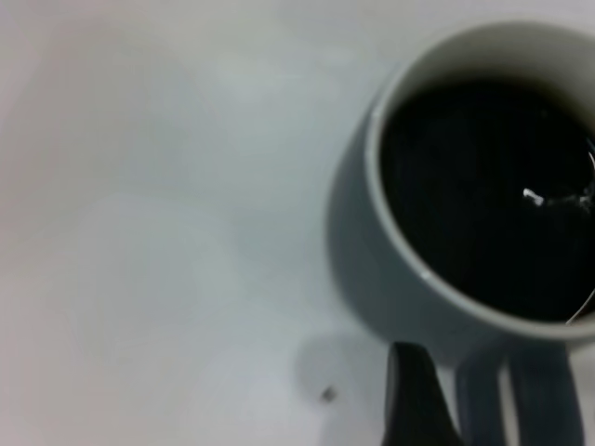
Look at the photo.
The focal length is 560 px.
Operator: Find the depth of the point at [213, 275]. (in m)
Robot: about 0.228 metres
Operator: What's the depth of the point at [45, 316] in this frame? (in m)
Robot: about 0.222 metres
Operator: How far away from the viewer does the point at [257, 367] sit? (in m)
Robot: about 0.220 metres
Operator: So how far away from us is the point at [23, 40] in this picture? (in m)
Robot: about 0.250 metres
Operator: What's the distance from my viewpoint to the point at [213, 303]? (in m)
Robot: about 0.225 metres
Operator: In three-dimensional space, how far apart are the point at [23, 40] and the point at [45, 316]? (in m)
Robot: about 0.122 metres
